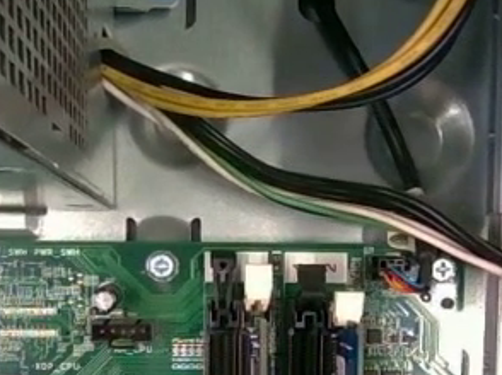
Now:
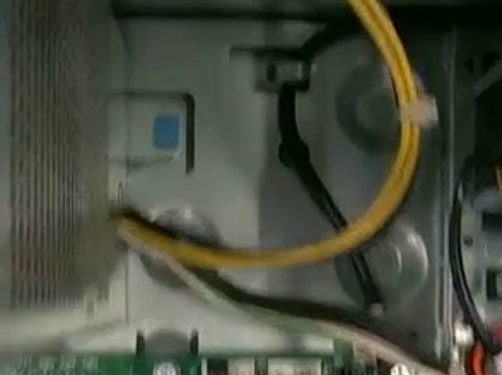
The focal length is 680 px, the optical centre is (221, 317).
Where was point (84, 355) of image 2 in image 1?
[63, 242]
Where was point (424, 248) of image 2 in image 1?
[470, 119]
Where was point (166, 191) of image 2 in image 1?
[161, 49]
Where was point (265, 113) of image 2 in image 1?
out of view
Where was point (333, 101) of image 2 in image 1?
out of view
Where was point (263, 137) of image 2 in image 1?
out of view
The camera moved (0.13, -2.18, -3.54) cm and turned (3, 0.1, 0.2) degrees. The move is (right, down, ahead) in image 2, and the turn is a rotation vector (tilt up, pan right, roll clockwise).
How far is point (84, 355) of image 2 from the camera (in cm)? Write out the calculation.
Same point in image 1: (63, 242)
Lens distortion: small
Corrected for the turn = (63, 242) rotated by (-3, -0.1, -0.2) degrees = (62, 278)
Shift in y = 278 - 355 = -77 px
Pixels from centre = 278 - 317 = -39 px
Depth = (focal length · move down - pixels from centre · move ahead) / shift = (680 · (-2.18) - (-39) · (-3.54)) / (-77) = (-1482.4 - 138.06) / (-77) = -1620.46 / (-77) = 21.0 cm
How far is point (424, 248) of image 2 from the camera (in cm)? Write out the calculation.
Same point in image 1: (470, 119)
Lens distortion: small
Corrected for the turn = (470, 119) rotated by (-3, -0.1, -0.2) degrees = (465, 156)
Shift in y = 156 - 248 = -92 px
Pixels from centre = 156 - 317 = -161 px
Depth = (focal length · move down - pixels from centre · move ahead) / shift = (680 · (-2.18) - (-161) · (-3.54)) / (-92) = (-1482.4 - 569.94) / (-92) = -2052.34 / (-92) = 22.3 cm
